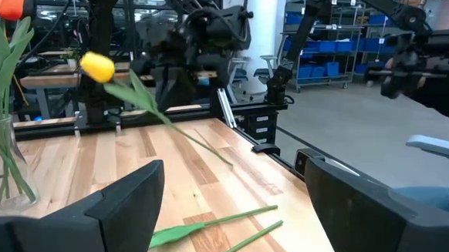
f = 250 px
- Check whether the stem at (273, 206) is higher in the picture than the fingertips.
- no
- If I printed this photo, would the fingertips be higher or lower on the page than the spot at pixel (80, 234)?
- higher
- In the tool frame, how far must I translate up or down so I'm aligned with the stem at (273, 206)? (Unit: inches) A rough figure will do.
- 8 inches down
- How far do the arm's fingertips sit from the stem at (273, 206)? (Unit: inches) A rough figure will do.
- 13 inches
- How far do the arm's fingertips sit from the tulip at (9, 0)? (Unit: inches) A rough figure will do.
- 14 inches
